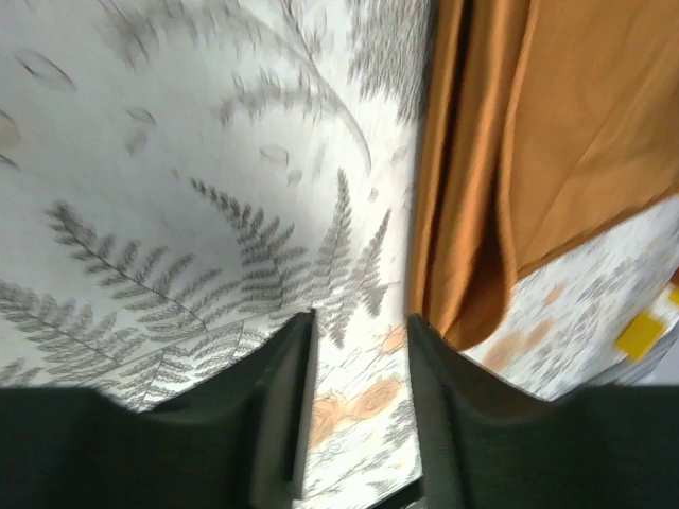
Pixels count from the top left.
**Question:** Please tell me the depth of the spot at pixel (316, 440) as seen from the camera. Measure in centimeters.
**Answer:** 21 cm.

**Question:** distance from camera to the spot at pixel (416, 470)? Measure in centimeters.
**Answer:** 31 cm.

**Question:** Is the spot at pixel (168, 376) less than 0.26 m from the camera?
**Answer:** Yes.

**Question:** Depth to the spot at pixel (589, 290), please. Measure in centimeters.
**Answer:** 32 cm.

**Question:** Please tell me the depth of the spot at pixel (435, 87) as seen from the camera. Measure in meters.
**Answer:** 0.13 m.

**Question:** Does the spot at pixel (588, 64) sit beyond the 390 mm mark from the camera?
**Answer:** No.

